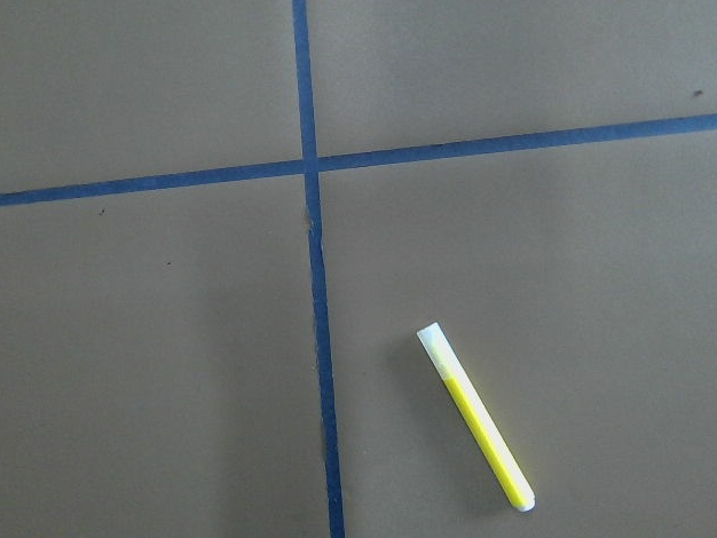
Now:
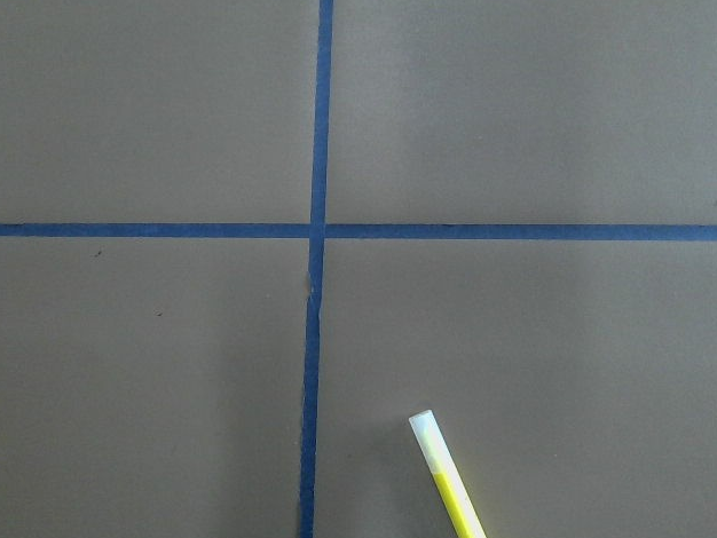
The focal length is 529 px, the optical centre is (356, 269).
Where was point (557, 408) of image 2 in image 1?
[555, 307]
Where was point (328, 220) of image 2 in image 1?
[319, 153]
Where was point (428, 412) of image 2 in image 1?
[435, 324]
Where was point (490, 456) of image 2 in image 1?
[497, 358]
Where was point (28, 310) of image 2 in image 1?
[42, 273]
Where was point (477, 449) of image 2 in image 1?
[483, 353]
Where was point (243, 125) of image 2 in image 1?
[226, 69]
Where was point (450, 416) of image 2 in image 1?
[455, 325]
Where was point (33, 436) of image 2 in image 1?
[64, 390]
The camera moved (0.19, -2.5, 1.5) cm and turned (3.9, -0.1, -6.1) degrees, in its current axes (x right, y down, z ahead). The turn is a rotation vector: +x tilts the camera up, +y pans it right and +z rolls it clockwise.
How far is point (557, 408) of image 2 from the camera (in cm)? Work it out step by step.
Same point in image 1: (555, 307)
Lens distortion: small
Corrected for the turn = (555, 307) rotated by (-3.9, 0.1, 6.1) degrees = (551, 365)
Disparity in y = 365 - 408 = -43 px
Pixels from centre = 365 - 269 = 96 px
Depth = (focal length × move down - pixels from centre × move ahead) / disparity = (529 × (-2.5) - 96 × 1.5) / (-43) = (-1322.5 - 144) / (-43) = -1466.5 / (-43) = 34.1 cm
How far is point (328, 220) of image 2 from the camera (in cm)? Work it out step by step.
Same point in image 1: (319, 153)
Lens distortion: small
Corrected for the turn = (319, 153) rotated by (-3.9, 0.1, 6.1) degrees = (331, 187)
Disparity in y = 187 - 220 = -33 px
Pixels from centre = 187 - 269 = -82 px
Depth = (focal length × move down - pixels from centre × move ahead) / disparity = (529 × (-2.5) - (-82) × 1.5) / (-33) = (-1322.5 - (-123)) / (-33) = -1199.5 / (-33) = 36.3 cm
